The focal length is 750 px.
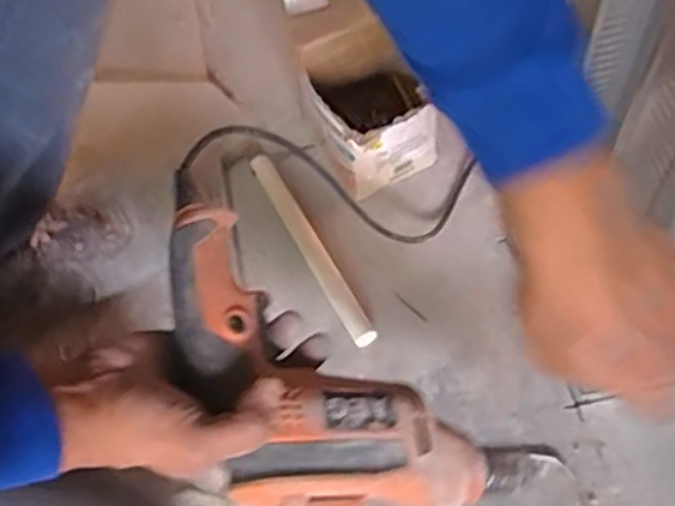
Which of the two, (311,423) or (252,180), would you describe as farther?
(252,180)

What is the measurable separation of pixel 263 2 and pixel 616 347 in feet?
2.236

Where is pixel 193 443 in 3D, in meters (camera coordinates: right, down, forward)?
(-0.074, 0.097, 0.382)

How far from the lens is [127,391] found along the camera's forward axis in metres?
0.390

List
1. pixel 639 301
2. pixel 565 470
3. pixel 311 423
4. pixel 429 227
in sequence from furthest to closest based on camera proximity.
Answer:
pixel 429 227 → pixel 565 470 → pixel 311 423 → pixel 639 301

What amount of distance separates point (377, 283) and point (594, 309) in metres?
0.357

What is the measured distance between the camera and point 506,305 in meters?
0.665

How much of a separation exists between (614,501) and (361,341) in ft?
0.754

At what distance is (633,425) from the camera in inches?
23.78

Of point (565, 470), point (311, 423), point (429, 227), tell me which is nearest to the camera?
point (311, 423)

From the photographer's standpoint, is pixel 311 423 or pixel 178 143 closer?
pixel 311 423

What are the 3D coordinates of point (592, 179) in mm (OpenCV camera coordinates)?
(110, -32, 329)

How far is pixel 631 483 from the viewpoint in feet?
1.896

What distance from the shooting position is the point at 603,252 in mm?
333

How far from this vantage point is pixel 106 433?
0.380 metres

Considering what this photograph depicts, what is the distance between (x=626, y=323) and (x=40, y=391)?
11.21 inches

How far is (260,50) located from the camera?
84.8cm

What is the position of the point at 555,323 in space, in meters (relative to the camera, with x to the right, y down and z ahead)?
(0.098, 0.032, 0.343)

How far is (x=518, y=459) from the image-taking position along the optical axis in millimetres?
494

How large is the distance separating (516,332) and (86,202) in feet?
1.281

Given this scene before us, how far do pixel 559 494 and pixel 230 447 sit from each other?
301mm

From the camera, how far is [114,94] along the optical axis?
0.778m
